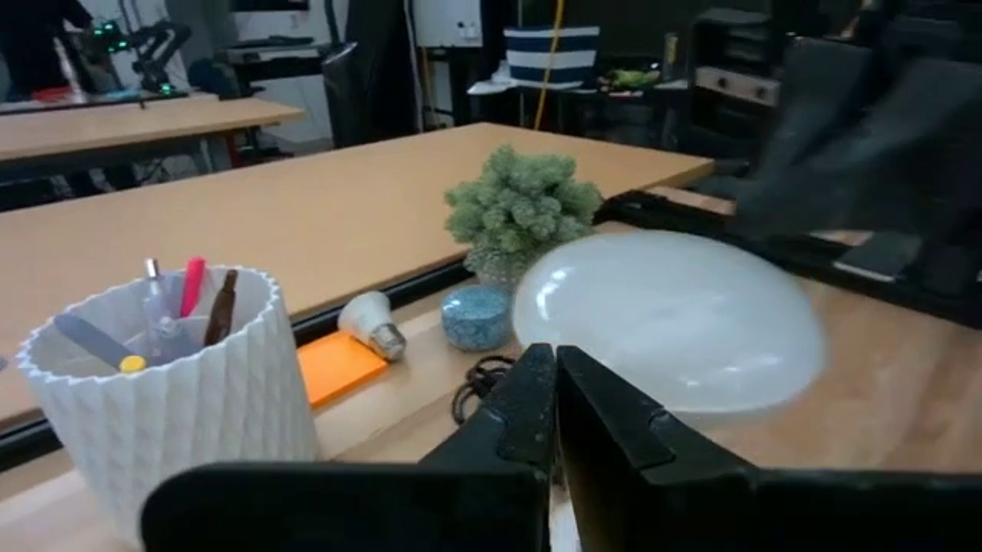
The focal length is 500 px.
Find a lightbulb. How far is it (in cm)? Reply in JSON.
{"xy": [365, 313], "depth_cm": 42.6}
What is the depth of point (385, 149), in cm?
118.3
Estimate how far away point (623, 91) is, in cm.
225.3
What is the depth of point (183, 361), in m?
0.222
